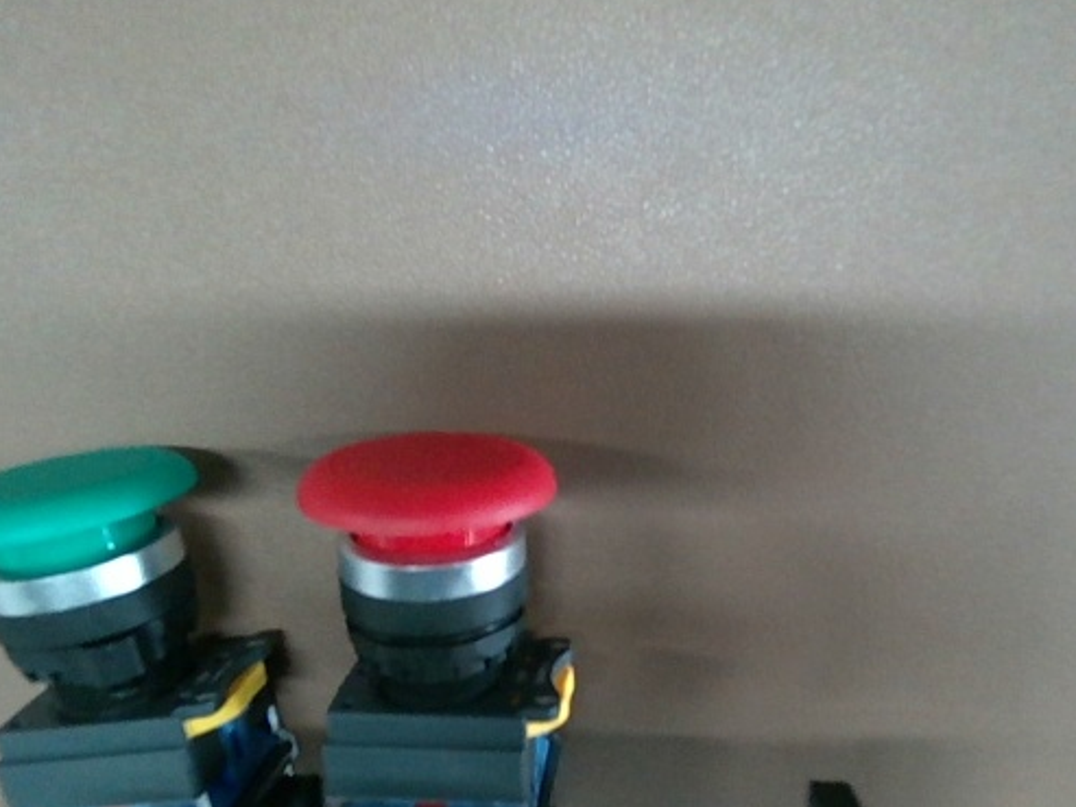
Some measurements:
Which way, rightward or leftward in the camera's view, must the red button seen at (428, 494) be slid to knock into the green button seen at (64, 513)? Format: JSON
=> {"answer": "leftward"}
To slide the red button seen at (428, 494) away from the green button seen at (64, 513), which way do I push it, right or left, from the camera's view? Format: JSON
=> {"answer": "right"}
